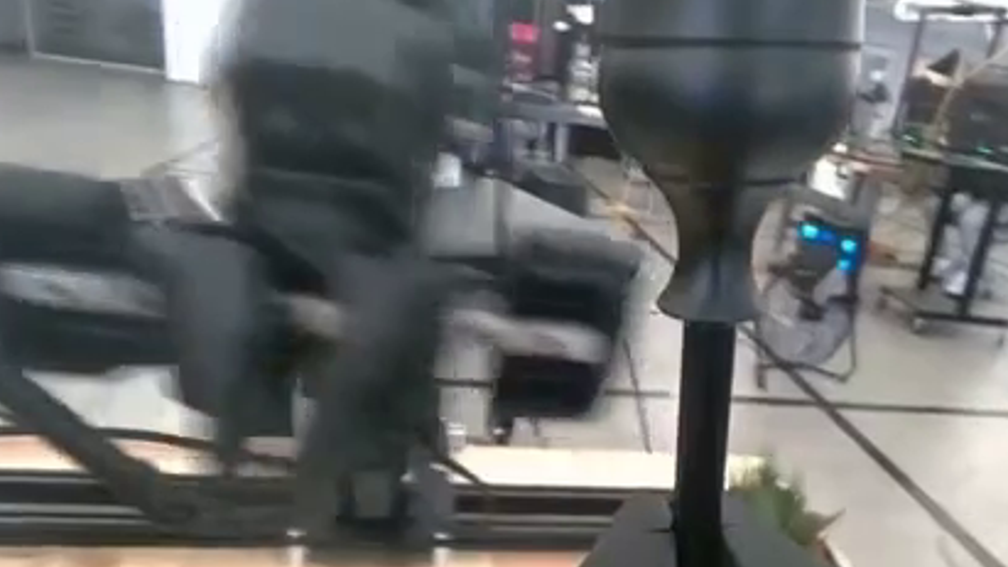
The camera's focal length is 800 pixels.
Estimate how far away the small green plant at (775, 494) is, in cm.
57.0
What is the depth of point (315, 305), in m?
0.218
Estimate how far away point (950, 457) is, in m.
3.017
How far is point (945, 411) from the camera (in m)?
3.447
